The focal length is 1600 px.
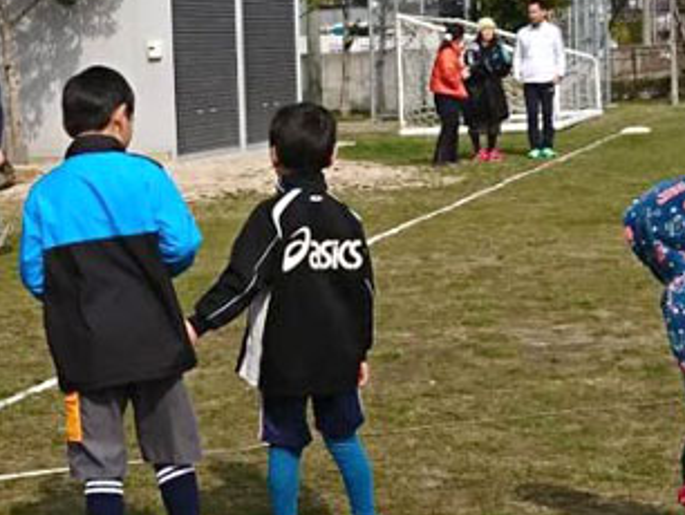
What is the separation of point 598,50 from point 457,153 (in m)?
14.8

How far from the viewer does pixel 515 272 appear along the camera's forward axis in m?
10.4

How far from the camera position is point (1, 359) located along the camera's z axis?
8262 millimetres

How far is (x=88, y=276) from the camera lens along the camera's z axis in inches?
171

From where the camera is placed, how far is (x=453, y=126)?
60.3ft

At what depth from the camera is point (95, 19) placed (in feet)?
66.3

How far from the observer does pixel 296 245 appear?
4.63 m

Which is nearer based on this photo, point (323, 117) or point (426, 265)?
point (323, 117)

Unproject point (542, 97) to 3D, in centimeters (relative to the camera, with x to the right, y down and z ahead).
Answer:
(238, -190, 1898)

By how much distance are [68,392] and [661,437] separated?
2.68m

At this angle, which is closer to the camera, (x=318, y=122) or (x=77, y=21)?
(x=318, y=122)

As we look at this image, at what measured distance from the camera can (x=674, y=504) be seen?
5346 millimetres

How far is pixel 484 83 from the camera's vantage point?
1887 cm

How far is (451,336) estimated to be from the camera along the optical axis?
836cm

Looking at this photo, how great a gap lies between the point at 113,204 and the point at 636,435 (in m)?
2.71

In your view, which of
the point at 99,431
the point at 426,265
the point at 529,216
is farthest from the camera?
the point at 529,216

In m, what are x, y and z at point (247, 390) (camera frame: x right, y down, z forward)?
(-0.43, 0.60, 7.29)

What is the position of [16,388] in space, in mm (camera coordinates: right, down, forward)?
(-1534, 616, 7525)

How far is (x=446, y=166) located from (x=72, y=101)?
1404cm

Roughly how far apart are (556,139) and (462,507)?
17.5 meters

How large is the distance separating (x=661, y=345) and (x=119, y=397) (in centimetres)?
406

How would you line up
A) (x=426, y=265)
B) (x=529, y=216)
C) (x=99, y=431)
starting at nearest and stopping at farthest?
(x=99, y=431), (x=426, y=265), (x=529, y=216)

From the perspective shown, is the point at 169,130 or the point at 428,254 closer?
the point at 428,254
